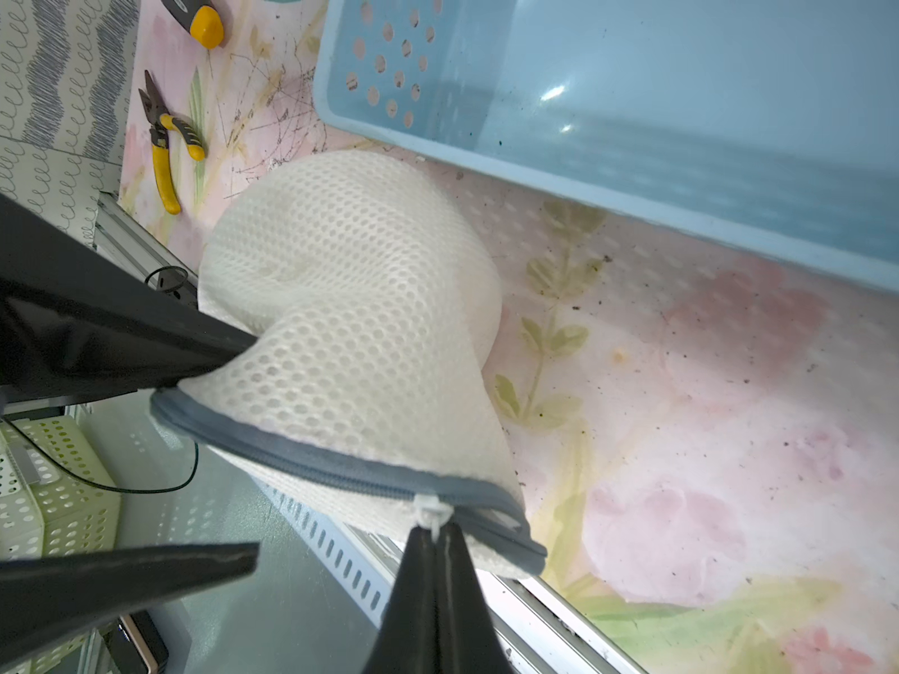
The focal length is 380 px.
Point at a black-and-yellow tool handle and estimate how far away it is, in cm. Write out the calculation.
Position in the image: (160, 153)
Edges: (154, 130), (172, 214)
Size in the image = sqrt((172 - 154)**2 + (214 - 130)**2) = 86 px
True size ~ 9.1 cm
Distance from the camera = focal length * true size / size in the image = 380 * 9.1 / 86 = 40.2 cm
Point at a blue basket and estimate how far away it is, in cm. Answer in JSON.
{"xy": [775, 127], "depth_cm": 16.2}
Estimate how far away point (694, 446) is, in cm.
18.7
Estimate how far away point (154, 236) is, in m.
0.459
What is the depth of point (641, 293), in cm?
19.4
